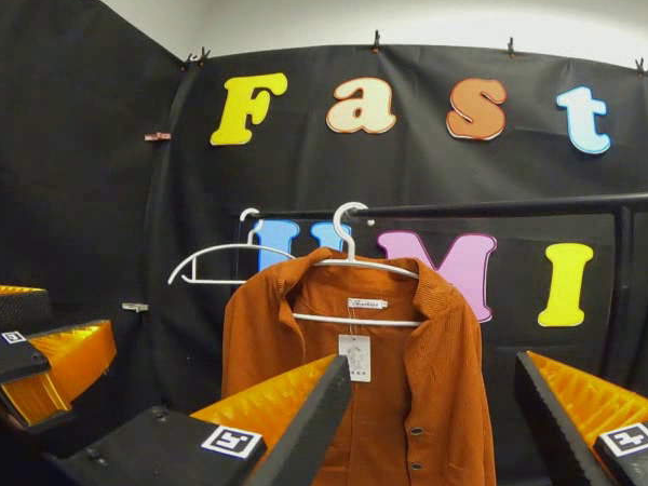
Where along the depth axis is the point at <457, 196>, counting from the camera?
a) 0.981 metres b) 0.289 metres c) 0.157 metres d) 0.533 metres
a
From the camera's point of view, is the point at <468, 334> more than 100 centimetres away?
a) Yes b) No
b
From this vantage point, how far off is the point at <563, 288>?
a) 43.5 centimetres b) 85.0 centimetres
b
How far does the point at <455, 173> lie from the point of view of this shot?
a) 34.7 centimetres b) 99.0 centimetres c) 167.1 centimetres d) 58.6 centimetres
b
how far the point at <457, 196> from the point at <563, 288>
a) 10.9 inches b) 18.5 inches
b
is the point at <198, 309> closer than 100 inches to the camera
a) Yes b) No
a
